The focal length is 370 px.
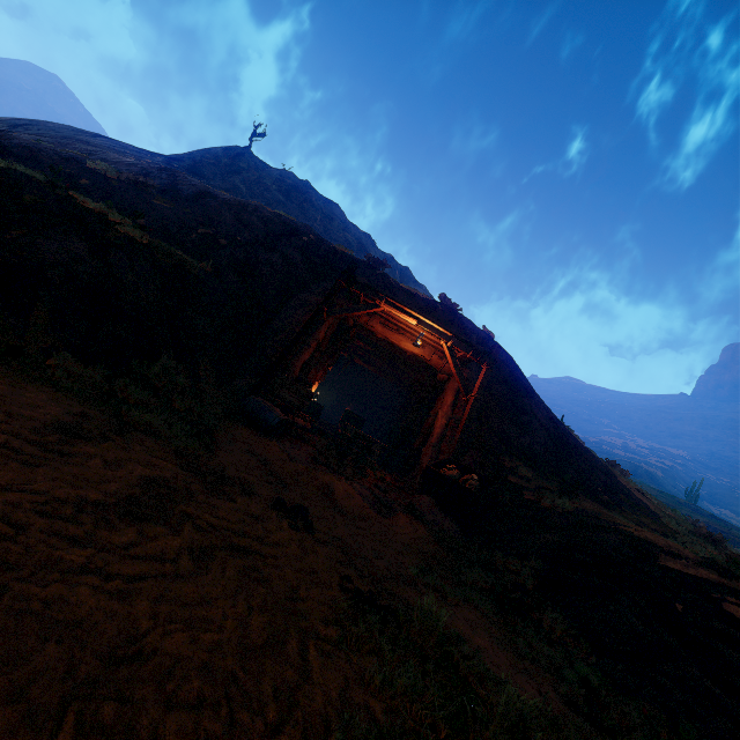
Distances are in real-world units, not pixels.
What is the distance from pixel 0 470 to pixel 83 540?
79 cm

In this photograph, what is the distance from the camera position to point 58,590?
5.78ft

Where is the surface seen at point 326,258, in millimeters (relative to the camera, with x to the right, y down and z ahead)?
(-1709, -4399, 14586)

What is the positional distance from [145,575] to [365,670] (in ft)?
5.12

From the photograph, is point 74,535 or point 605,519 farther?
point 605,519

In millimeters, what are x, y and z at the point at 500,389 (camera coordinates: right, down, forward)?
(4818, 707, 13703)

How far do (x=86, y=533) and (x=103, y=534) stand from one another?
0.10 m

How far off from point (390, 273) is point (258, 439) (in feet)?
136

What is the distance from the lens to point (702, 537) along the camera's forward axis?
38.6ft

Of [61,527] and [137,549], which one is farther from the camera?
[137,549]

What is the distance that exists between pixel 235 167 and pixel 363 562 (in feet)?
139

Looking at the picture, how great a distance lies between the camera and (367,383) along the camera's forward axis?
985 inches

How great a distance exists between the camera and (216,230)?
13.9 metres

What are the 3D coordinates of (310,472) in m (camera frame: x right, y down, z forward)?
(-1.17, 2.02, 7.29)

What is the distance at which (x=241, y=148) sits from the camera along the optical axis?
130 feet

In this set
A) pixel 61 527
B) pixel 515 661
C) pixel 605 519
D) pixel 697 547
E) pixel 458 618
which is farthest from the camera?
pixel 697 547

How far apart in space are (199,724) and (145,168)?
71.9 ft

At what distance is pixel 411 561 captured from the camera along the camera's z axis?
220 inches

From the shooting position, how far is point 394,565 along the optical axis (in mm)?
4957

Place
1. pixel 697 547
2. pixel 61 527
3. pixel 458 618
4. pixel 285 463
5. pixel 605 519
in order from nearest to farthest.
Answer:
pixel 61 527 < pixel 458 618 < pixel 285 463 < pixel 605 519 < pixel 697 547

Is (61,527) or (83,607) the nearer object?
(83,607)

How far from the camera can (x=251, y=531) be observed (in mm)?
3570

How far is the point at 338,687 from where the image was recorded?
7.12ft
